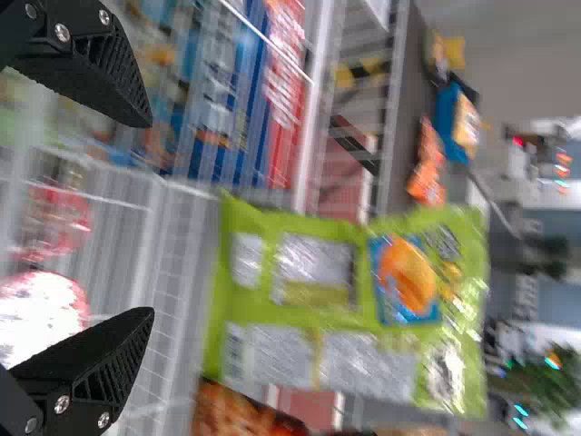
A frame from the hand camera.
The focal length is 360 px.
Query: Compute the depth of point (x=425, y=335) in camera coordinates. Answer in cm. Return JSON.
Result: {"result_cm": 26.4}
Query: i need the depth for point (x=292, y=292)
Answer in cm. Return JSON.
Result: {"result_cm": 27.2}
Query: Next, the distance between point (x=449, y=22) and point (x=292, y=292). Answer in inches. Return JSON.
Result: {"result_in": 63.2}
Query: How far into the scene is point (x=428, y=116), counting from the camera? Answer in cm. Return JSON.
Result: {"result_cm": 131.6}
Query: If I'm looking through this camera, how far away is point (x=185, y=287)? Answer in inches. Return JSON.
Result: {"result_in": 11.2}
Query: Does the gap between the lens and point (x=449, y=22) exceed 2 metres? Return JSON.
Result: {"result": false}
